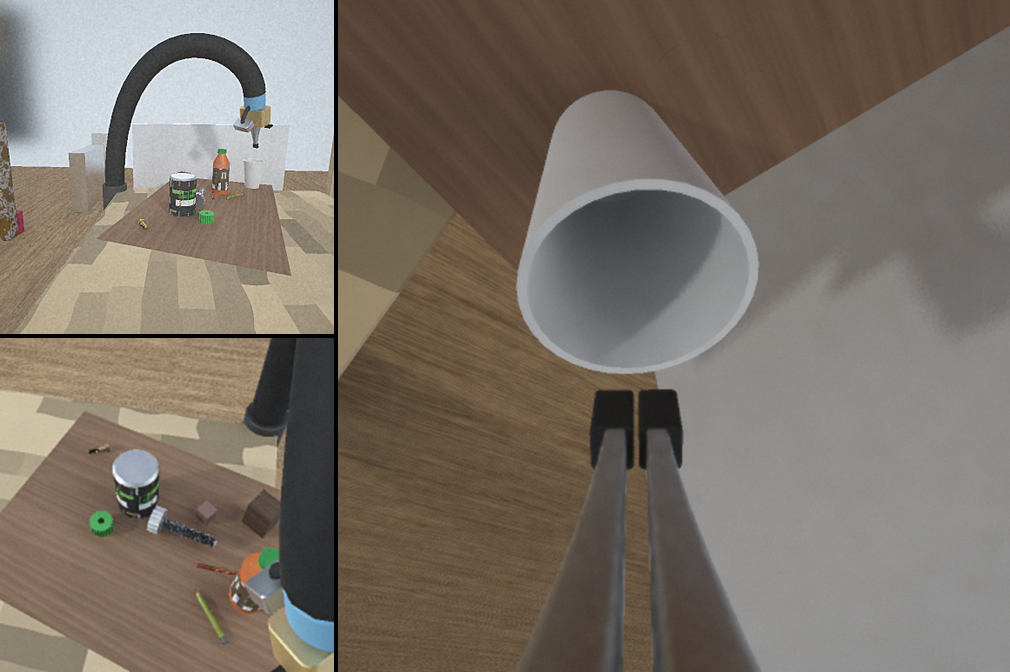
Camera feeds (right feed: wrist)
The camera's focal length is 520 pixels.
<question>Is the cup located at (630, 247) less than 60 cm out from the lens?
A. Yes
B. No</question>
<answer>A</answer>
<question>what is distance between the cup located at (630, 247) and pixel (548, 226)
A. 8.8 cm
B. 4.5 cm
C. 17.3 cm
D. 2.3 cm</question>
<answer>A</answer>
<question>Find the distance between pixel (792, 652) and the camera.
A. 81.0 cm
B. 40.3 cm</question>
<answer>B</answer>
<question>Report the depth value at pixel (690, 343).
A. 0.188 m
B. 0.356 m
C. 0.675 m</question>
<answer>A</answer>
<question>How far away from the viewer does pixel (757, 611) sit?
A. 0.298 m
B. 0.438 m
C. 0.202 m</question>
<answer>B</answer>
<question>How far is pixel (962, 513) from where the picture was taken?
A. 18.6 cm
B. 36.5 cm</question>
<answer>B</answer>
